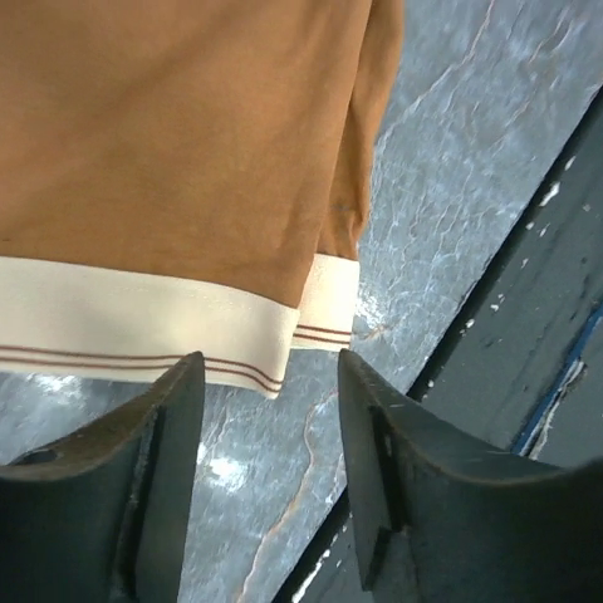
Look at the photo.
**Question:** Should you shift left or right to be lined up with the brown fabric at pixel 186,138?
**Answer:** left

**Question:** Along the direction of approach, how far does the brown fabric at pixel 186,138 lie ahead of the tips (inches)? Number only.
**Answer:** 2.7

